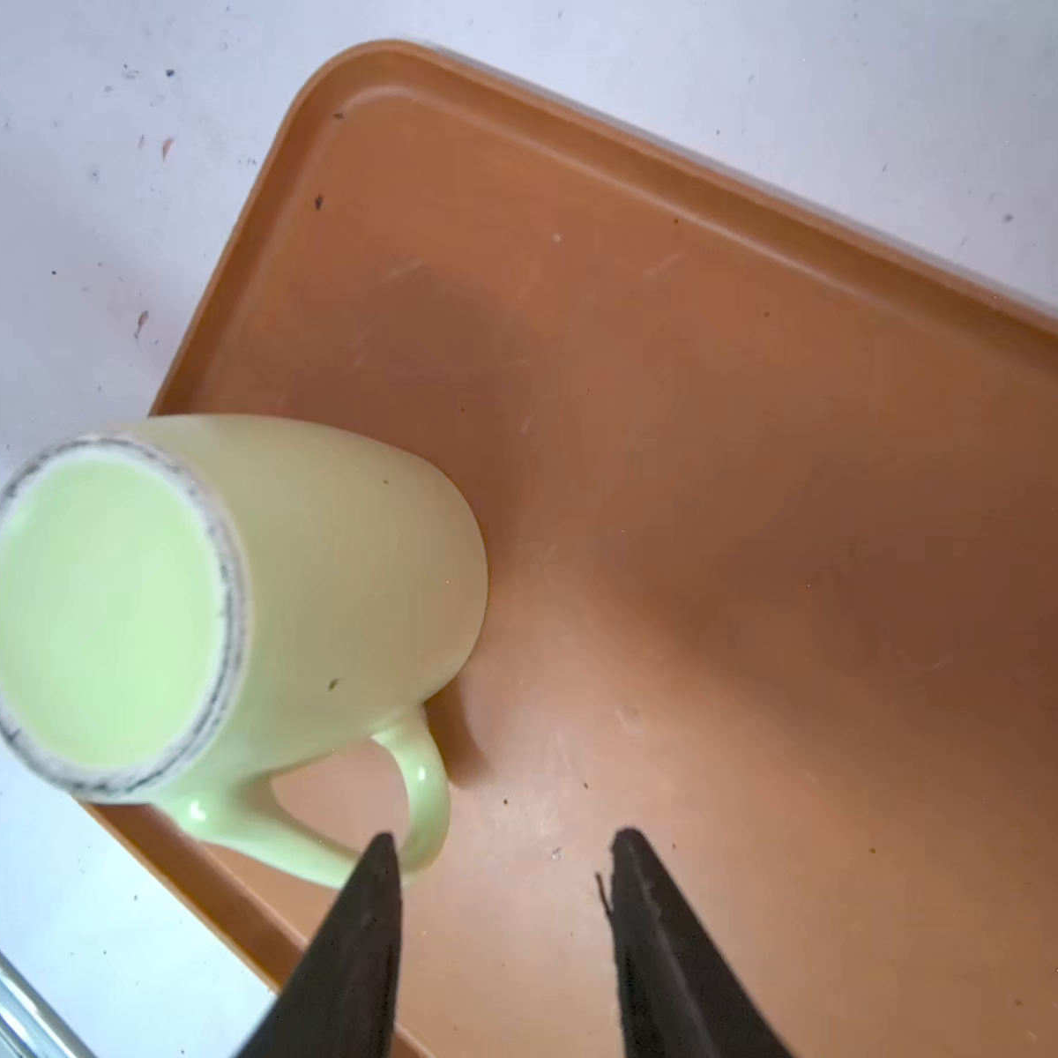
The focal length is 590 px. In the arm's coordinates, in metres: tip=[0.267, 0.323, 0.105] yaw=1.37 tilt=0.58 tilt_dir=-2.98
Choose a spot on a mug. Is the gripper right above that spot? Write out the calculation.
Mug: at (227, 600)
Where the gripper would land: (573, 726)
Gap right in the picture: about -0.046 m
Gap up in the picture: about 0.040 m
Picture right, in the arm's axes = (cos(yaw), sin(yaw)) = (cos(1.37), sin(1.37)) = (0.199, 0.980)
Picture up, in the arm's axes = (-sin(yaw), cos(yaw)) = (-0.980, 0.199)
Move = gap right * picture right + gap up * picture up = -0.046 * (0.199, 0.980) + 0.040 * (-0.980, 0.199) = (-0.048, -0.037) m
Goal = tip + move = (0.267, 0.323) + (-0.048, -0.037) = (0.219, 0.286) m
Length of the move = sqrt((-0.048)^2 + (-0.037)^2) = 0.061 m
Lined up (within 0.02 m)? 0.061 >= 0.02, so no
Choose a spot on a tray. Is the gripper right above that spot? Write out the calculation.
Tray: at (932, 626)
Where the gripper would land: (573, 726)
Gap right in the picture: about 0.099 m
Gap up in the picture: about 0.031 m
Picture right, in the arm's axes = (cos(yaw), sin(yaw)) = (cos(1.37), sin(1.37)) = (0.199, 0.980)
Picture up, in the arm's axes = (-sin(yaw), cos(yaw)) = (-0.980, 0.199)
Move = gap right * picture right + gap up * picture up = 0.099 * (0.199, 0.980) + 0.031 * (-0.980, 0.199) = (-0.011, 0.103) m
Goal = tip + move = (0.267, 0.323) + (-0.011, 0.103) = (0.256, 0.426) m
Length of the move = sqrt((-0.011)^2 + 0.103^2) = 0.104 m
Lined up (within 0.02 m)? 0.104 >= 0.02, so no
